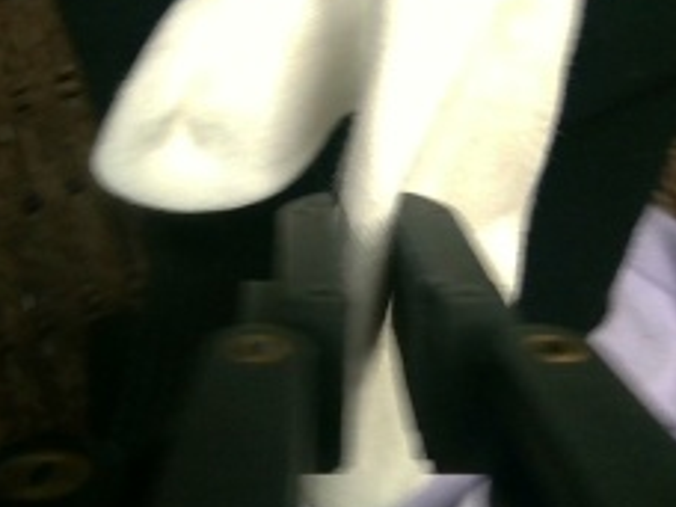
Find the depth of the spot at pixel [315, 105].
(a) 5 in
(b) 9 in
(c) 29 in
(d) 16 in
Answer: (a)
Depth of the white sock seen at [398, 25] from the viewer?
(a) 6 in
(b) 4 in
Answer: (b)
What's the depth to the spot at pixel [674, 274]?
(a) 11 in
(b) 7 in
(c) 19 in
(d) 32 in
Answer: (b)
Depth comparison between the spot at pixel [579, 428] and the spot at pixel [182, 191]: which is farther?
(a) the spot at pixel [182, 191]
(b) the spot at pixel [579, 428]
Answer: (a)
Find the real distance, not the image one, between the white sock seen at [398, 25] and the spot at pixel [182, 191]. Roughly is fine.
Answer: 2 in.
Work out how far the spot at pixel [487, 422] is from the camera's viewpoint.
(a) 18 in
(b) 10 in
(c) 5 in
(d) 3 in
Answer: (d)
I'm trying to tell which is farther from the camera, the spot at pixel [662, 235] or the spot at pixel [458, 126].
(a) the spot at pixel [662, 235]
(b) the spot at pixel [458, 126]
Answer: (a)
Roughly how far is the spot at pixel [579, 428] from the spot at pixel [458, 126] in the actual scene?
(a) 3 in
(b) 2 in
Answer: (a)
